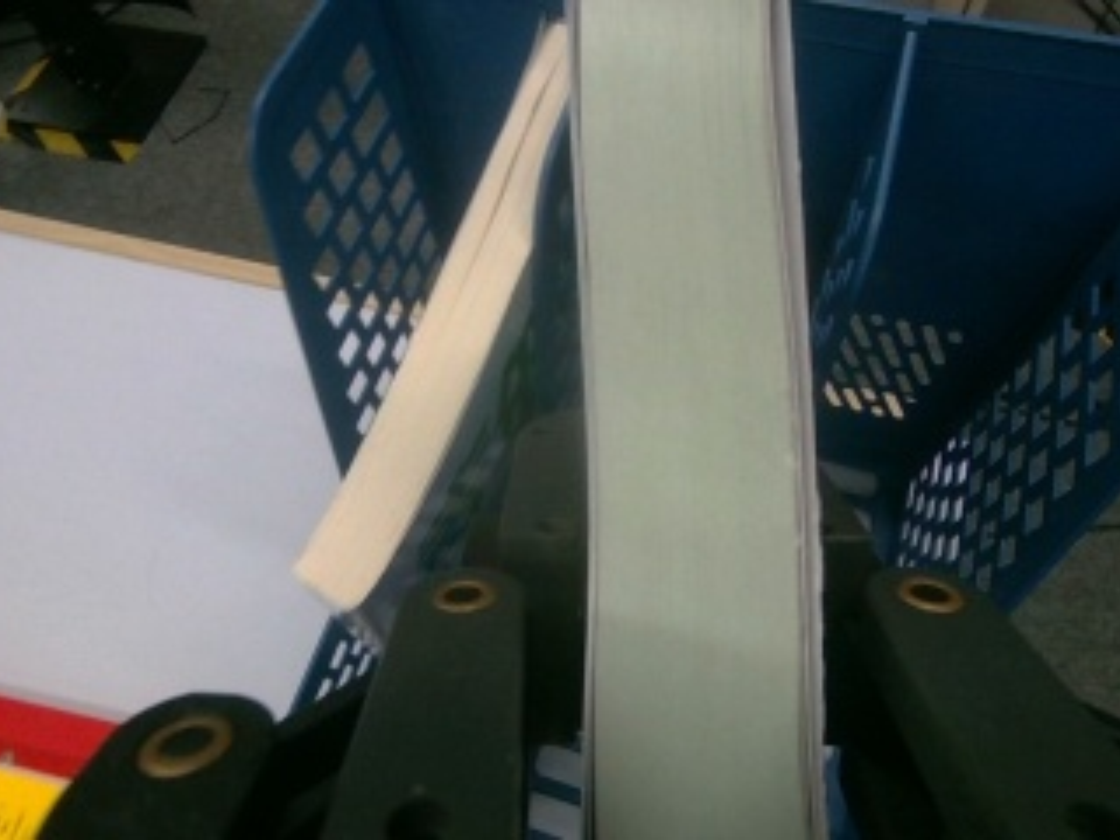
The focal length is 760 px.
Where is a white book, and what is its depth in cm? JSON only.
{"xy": [701, 670], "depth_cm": 7.0}
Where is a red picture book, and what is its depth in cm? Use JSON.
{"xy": [1, 726], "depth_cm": 39.5}
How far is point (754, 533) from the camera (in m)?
0.07
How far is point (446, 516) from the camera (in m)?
0.19
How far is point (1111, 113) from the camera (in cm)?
21.3
